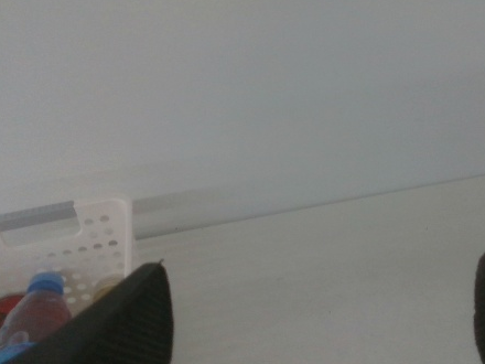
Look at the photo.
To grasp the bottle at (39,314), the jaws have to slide left.
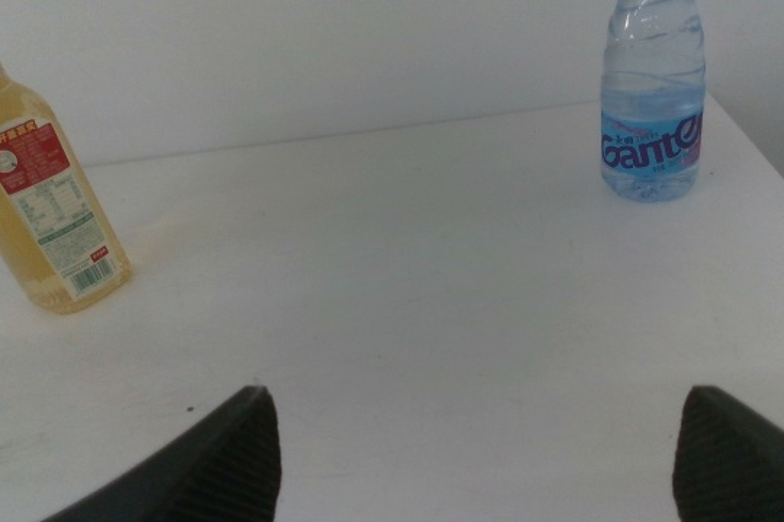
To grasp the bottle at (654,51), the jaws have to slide right.
